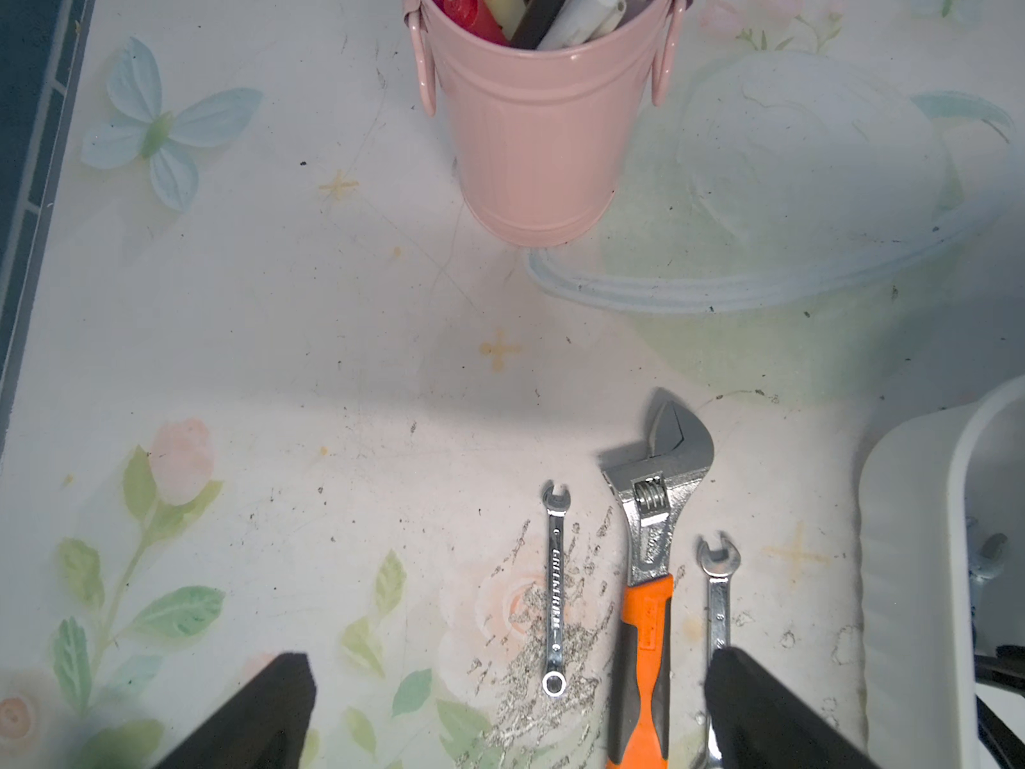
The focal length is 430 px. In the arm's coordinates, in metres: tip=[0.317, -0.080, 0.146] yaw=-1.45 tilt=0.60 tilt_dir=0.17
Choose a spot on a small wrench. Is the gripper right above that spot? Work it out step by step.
Small wrench: at (553, 500)
Where the gripper would land: (516, 545)
Gap right in the image ≈ 0.020 m
Gap up in the image ≈ 0.023 m
Image right, in the arm's axes = (cos(yaw), sin(yaw)) = (cos(-1.45), sin(-1.45)) = (0.121, -0.993)
Image up, in the arm's axes = (-sin(yaw), cos(yaw)) = (0.993, 0.121)
Move = gap right × image right + gap up × image up = 0.020 × (0.121, -0.993) + 0.023 × (0.993, 0.121) = (0.025, -0.017) m
Target = tip + move = (0.317, -0.080) + (0.025, -0.017) = (0.342, -0.097) m
Distance to move = √(0.025² + (-0.017)²) = 0.030 m
Lined up (within 0.02 m)? 0.030 ≥ 0.02, so no
